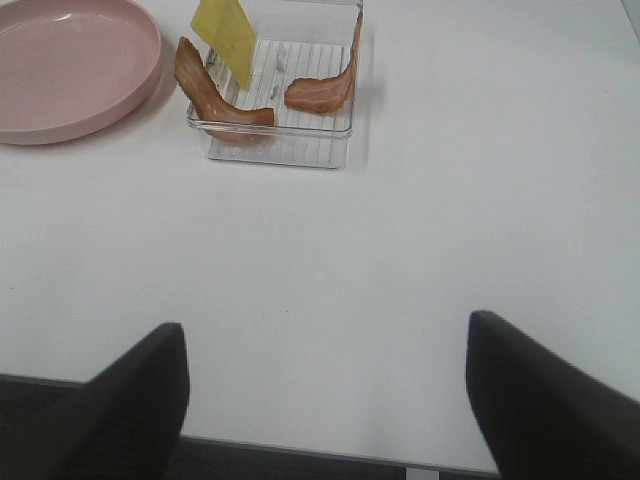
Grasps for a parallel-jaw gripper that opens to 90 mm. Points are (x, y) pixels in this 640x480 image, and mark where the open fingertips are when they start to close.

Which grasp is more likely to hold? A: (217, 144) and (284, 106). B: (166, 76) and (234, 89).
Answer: B

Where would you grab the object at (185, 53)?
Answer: [[248, 164], [254, 96]]

